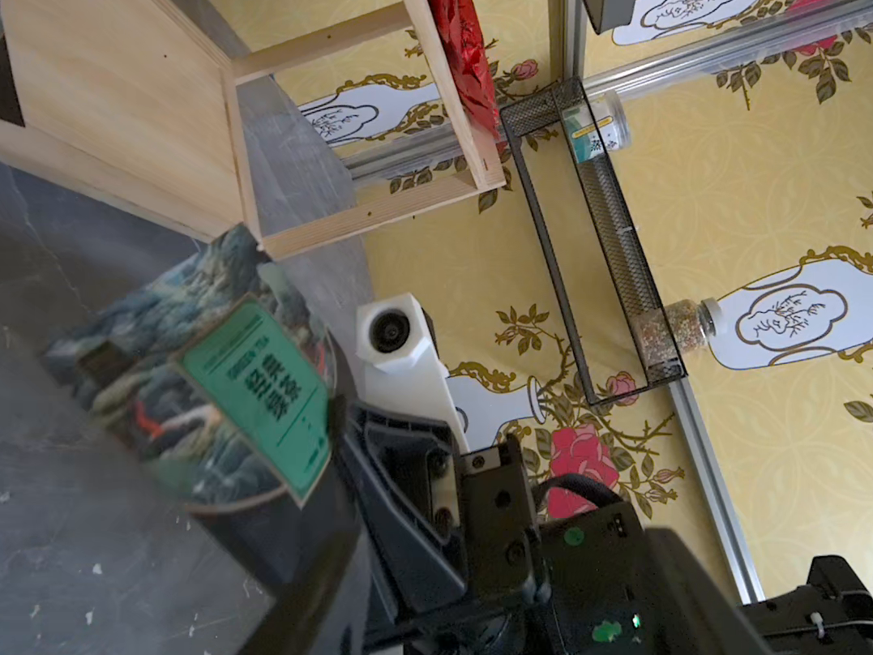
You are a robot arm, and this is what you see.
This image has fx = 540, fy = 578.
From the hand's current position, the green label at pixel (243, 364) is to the left.
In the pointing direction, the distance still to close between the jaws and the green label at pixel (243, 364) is 58 millimeters.
